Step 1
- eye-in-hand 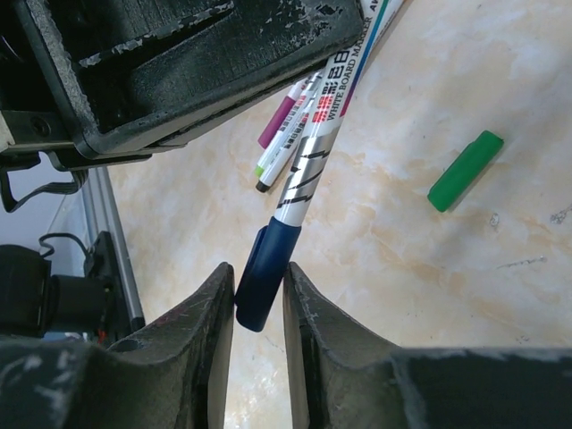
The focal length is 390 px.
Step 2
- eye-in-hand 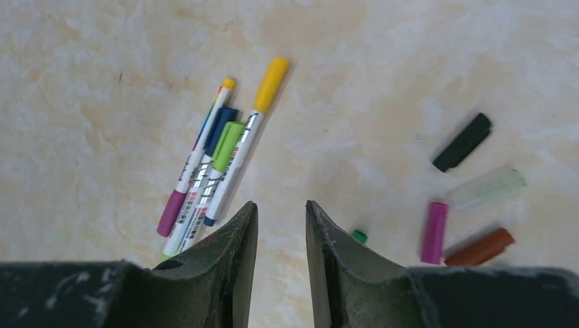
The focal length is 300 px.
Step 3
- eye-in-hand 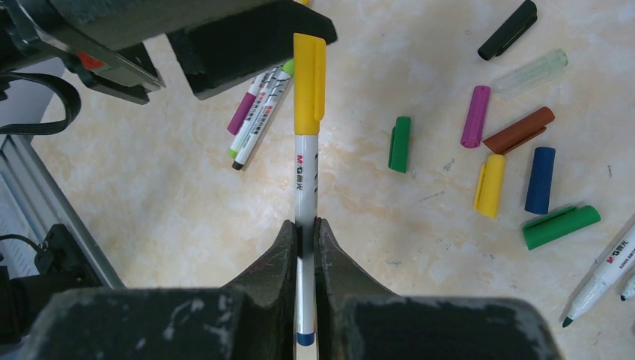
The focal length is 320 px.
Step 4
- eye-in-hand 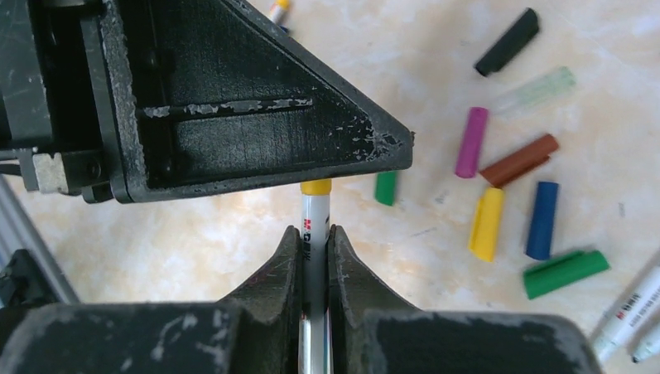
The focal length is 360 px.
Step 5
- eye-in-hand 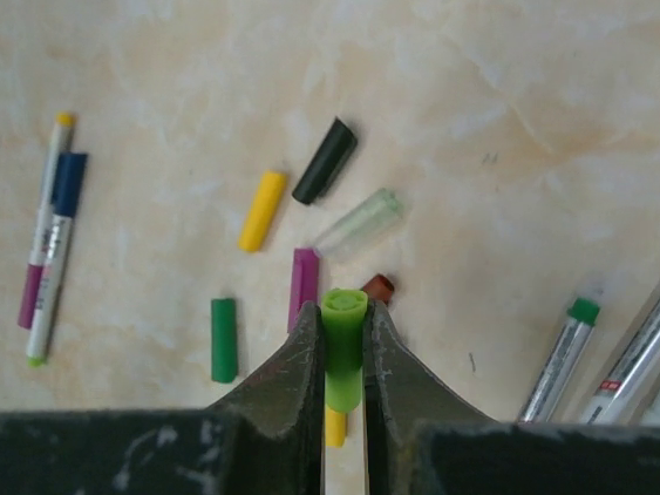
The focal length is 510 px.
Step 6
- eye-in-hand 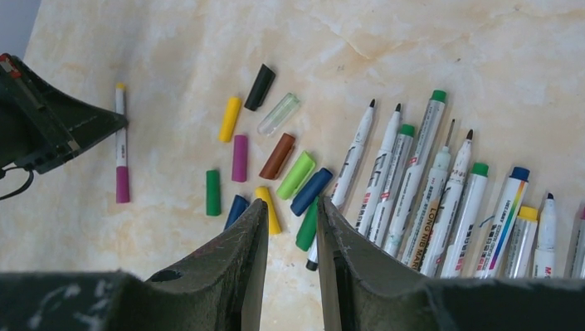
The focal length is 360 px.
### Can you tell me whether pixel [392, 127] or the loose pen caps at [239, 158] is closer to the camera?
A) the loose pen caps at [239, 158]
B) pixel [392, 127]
B

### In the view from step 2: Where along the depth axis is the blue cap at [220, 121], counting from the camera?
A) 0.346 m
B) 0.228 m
B

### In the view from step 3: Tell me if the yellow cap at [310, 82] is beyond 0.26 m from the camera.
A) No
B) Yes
A

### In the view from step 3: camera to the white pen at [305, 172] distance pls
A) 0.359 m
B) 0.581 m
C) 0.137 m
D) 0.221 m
C

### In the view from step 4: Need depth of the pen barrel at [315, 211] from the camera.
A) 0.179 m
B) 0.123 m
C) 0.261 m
B

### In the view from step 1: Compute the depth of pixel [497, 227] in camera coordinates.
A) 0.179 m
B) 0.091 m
A

